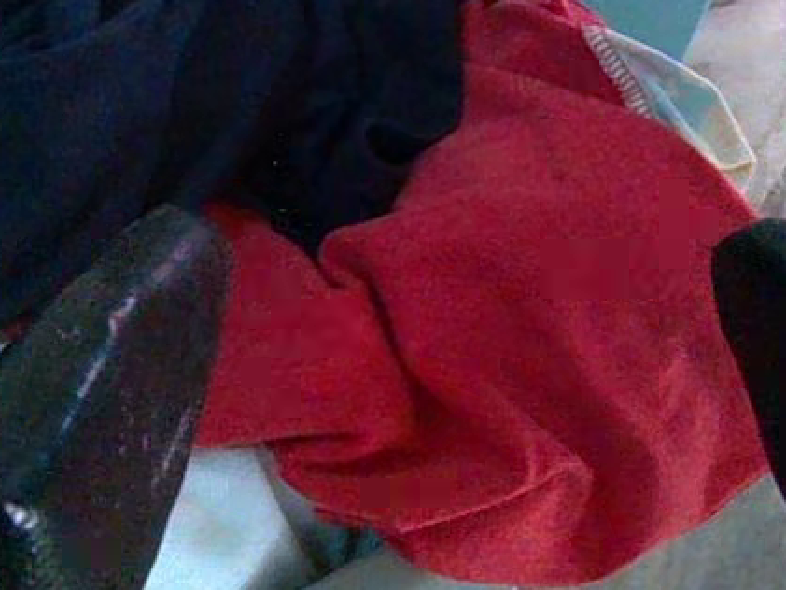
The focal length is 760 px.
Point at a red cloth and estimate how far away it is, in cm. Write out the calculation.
Location: (497, 378)
Opposite edges: (305, 492), (706, 163)
Size in pixels = √((706 − 305)² + (492 − 163)²) = 519 px
Actual size ≈ 11.4 cm
Depth = focal length × actual size / size in pixels = 760 × 11.4 / 519 = 16.7 cm
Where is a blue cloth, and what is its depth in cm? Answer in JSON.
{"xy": [86, 30], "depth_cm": 17.7}
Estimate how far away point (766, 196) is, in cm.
96.1
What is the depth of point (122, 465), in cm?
6.8
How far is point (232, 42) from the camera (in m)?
0.196
